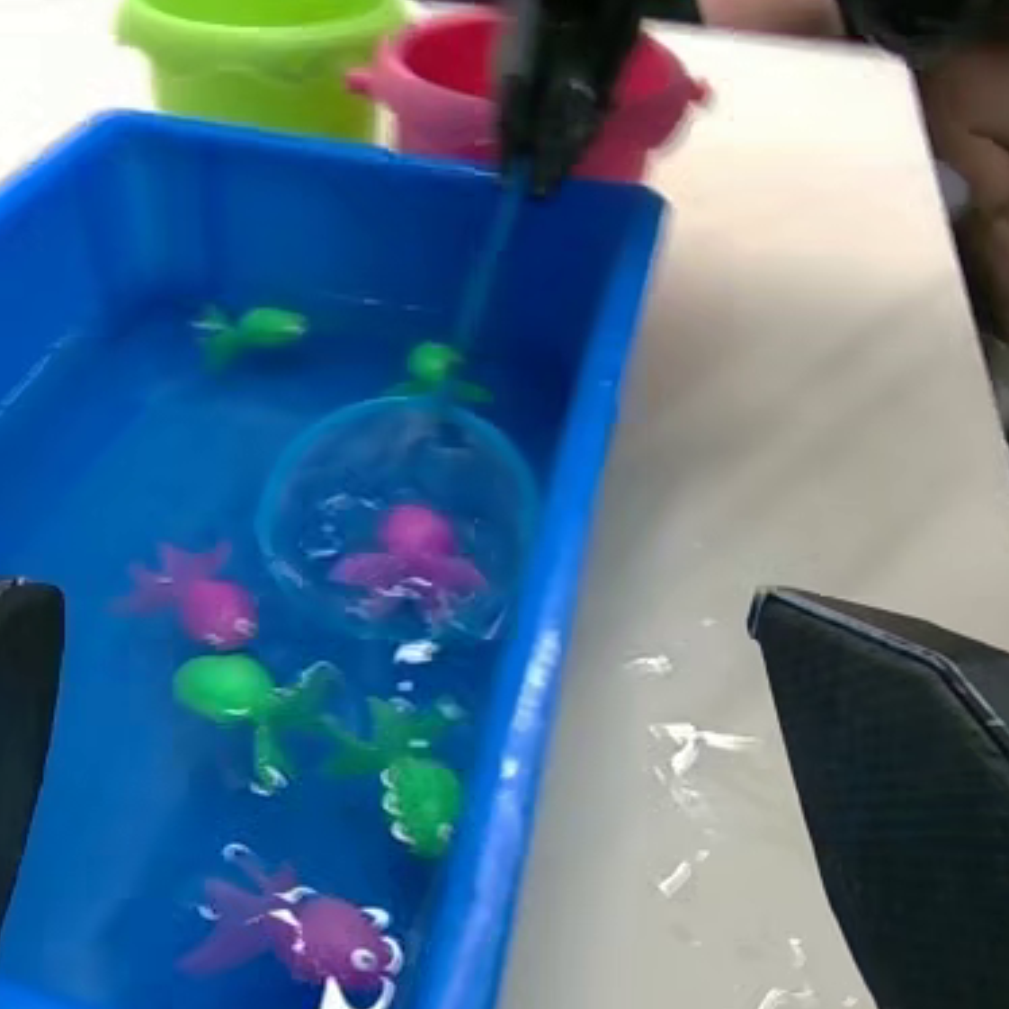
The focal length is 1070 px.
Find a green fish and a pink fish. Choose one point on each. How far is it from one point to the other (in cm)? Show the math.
Green fish: pixel (265, 325), depth ≈ 36.8 cm
Pink fish: pixel (217, 608), depth ≈ 26.5 cm
Difference across the image ≈ 9.2 cm
Depth difference = 36.8 - 26.5 = 10.3 cm
Distance = sqrt(difference across the image^2 + depth difference^2) = sqrt(9.2^2 + 10.3^2) = 13.8 cm
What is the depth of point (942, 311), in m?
0.439
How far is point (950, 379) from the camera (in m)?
0.402
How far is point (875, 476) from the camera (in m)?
0.354
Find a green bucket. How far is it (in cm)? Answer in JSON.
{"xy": [254, 39], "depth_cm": 37.5}
